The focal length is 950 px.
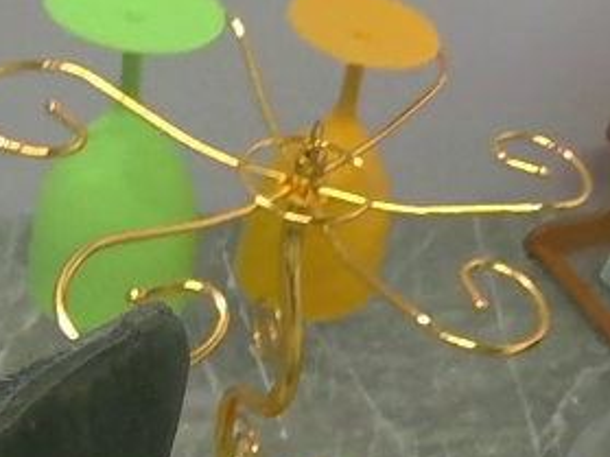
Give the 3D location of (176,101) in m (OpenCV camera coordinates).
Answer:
(-0.099, -0.103, 0.799)

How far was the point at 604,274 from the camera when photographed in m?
0.885

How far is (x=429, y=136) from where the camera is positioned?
2.929 ft

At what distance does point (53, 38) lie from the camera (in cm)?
73.6

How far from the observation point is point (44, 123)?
2.566 ft

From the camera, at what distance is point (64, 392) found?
11.5cm

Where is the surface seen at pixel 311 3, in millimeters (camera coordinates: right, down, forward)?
(5, -111, 470)

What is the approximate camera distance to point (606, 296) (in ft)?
2.869

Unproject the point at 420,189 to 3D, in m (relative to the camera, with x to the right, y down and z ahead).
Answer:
(0.118, -0.039, 0.935)

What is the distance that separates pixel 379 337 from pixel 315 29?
39.8cm

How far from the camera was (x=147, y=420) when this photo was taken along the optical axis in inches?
5.49

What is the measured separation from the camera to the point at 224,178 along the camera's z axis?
86.1 cm

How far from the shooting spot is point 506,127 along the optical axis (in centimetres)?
91.0

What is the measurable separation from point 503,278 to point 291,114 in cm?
25.5
